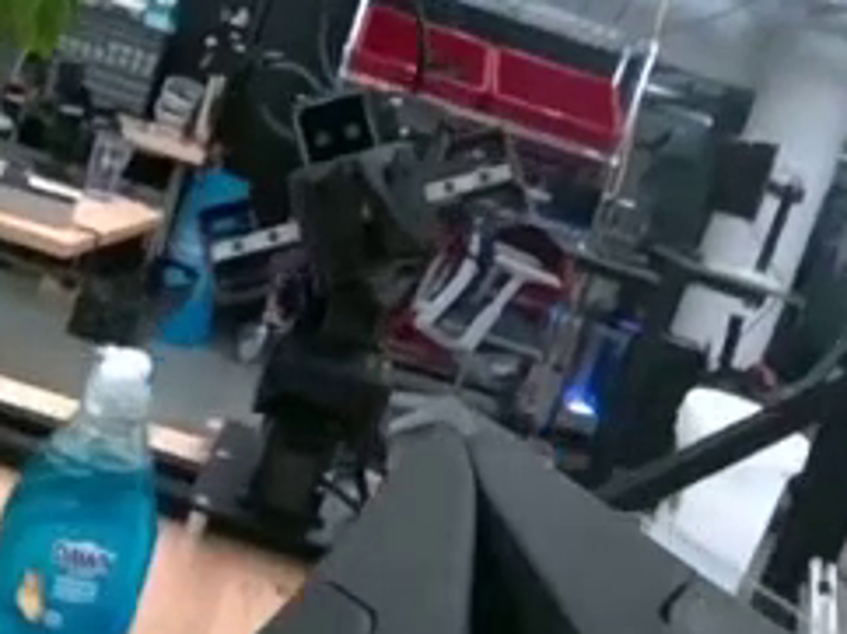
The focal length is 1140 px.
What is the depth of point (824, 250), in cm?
493.4
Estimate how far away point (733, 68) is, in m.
4.968
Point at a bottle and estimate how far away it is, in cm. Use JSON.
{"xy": [75, 537], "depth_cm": 52.2}
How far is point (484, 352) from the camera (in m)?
4.469
